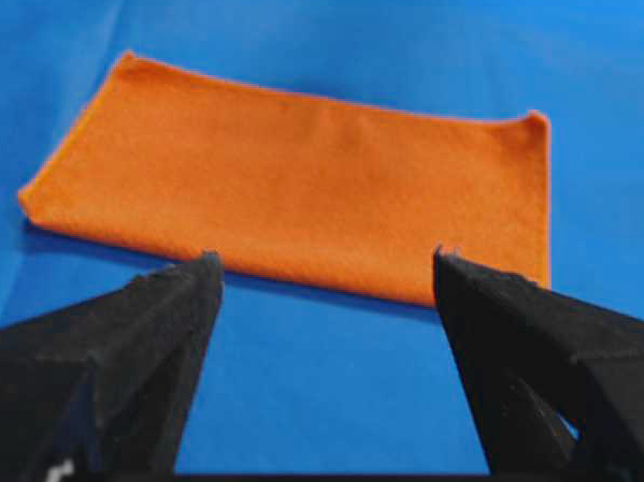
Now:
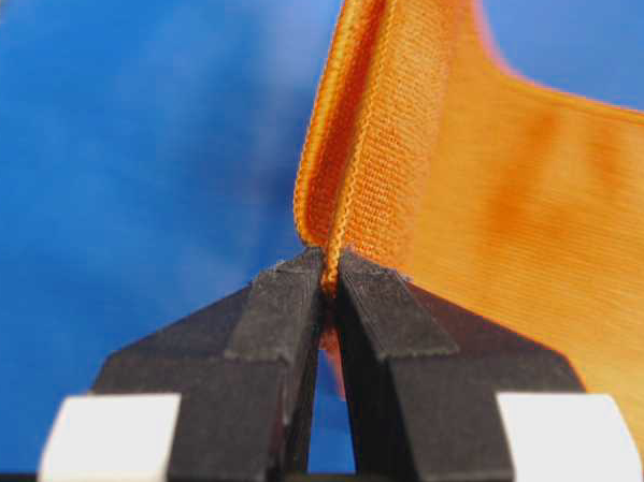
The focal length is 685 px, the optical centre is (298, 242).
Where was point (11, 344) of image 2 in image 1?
out of view
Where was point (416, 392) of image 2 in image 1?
on the gripper
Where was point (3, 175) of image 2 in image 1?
out of view
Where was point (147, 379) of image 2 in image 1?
on the gripper
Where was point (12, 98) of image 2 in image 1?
out of view
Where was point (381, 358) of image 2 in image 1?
on the gripper
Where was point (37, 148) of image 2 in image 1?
out of view
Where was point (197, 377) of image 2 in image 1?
on the gripper
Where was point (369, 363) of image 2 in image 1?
on the gripper
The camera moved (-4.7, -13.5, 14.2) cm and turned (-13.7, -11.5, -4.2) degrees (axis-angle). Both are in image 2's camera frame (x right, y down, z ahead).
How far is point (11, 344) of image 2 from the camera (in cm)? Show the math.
Same point in image 1: out of view, so can't triangulate
Depth ≈ 25.9 cm
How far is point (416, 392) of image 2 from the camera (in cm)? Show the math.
Same point in image 1: it moves with the camera, so can't triangulate
Depth ≈ 8.5 cm
